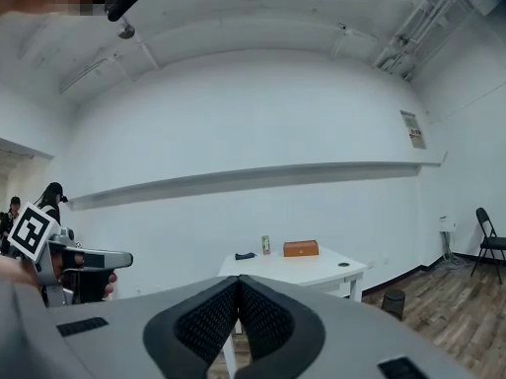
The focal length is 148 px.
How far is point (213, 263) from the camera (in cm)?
133.1
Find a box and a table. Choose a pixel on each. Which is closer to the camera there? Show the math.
Box: at (300, 247), depth ≈ 97.5 cm
Table: at (291, 269), depth ≈ 77.6 cm
Depths: 77.6 < 97.5
Answer: table
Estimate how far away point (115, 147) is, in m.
1.348
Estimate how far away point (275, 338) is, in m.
0.060
